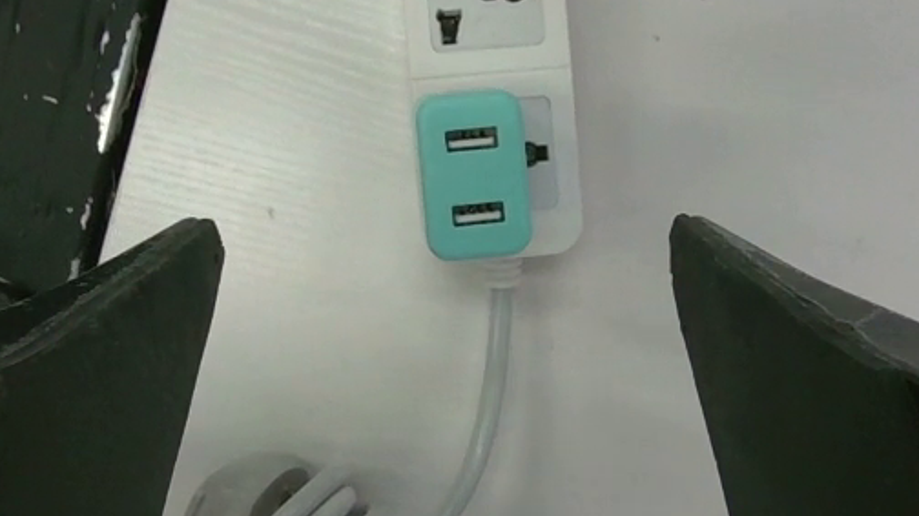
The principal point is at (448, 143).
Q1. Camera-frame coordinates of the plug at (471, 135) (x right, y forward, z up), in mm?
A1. (6, 189, 2)

